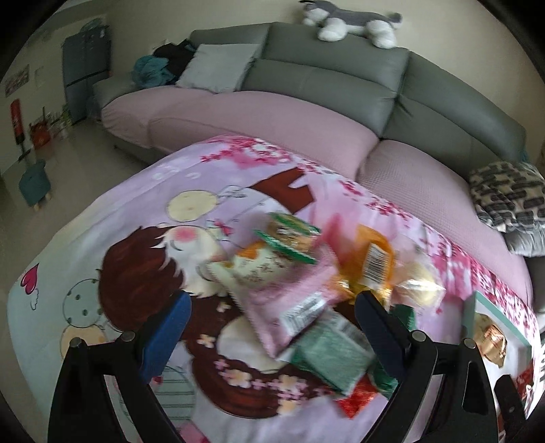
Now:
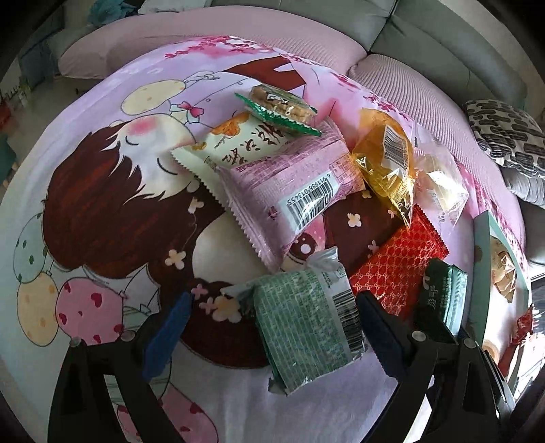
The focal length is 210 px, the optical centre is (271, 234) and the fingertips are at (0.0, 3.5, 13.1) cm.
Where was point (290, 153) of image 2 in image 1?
[290, 281]
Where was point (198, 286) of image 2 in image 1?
[220, 360]
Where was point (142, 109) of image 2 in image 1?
[184, 218]
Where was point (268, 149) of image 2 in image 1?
[278, 272]
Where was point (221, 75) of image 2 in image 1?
[247, 192]
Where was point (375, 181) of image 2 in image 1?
[354, 295]
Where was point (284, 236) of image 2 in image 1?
[282, 336]
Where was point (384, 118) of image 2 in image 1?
[372, 236]
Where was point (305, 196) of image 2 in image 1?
[298, 311]
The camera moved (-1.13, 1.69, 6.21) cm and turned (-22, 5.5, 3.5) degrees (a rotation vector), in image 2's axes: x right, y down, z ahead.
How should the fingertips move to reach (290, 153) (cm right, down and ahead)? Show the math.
In image 1: (290, 281)
Lens distortion: too large to triangulate
Depth by eye ≈ 11.3 cm
Right of the camera ≈ 1.0 cm
Down from the camera ≈ -4.6 cm
Offset = (right, down, depth) - fingertips = (1.0, -4.6, 11.3) - (0.0, 3.5, 13.1) = (1.0, -8.1, -1.8) cm
Would the fingertips close on that exact spot? no
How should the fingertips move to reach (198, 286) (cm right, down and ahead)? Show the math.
In image 1: (220, 360)
Lens distortion: too large to triangulate
Depth by eye ≈ 11.4 cm
Right of the camera ≈ -4.2 cm
Down from the camera ≈ 3.0 cm
Offset = (right, down, depth) - fingertips = (-4.2, 3.0, 11.4) - (0.0, 3.5, 13.1) = (-4.2, -0.5, -1.7) cm
Would the fingertips close on that exact spot? maybe
